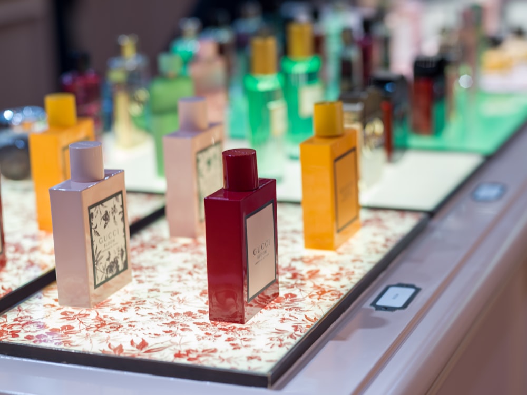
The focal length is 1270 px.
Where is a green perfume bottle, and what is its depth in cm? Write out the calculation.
Location: (265, 108)
Endpoints: (261, 36), (271, 177)
Size in the image = √((271 - 261)² + (177 - 36)²) = 141 px
Actual size ≈ 14.8 cm
Depth = focal length × actual size / size in the image = 1270 × 14.8 / 141 = 133.3 cm
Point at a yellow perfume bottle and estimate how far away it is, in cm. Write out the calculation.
Location: (329, 180)
Endpoints: (329, 248), (330, 102)
Size in the image = √((330 - 329)² + (248 - 102)²) = 146 px
Actual size ≈ 12.8 cm
Depth = focal length × actual size / size in the image = 1270 × 12.8 / 146 = 111.3 cm
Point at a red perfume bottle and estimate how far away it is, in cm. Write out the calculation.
Location: (241, 240)
Endpoints: (240, 322), (243, 148)
Size in the image = √((243 - 240)² + (322 - 148)²) = 174 px
Actual size ≈ 13.2 cm
Depth = focal length × actual size / size in the image = 1270 × 13.2 / 174 = 96.3 cm
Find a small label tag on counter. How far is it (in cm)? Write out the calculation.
Location: (395, 297)
Endpoints: (370, 305), (420, 288)
Size in the image = √((420 - 370)² + (305 - 288)²) = 53 px
Actual size ≈ 4.3 cm
Depth = focal length × actual size / size in the image = 1270 × 4.3 / 53 = 103.0 cm
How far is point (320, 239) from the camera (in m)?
1.114
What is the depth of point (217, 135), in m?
1.171
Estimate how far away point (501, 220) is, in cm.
120.9
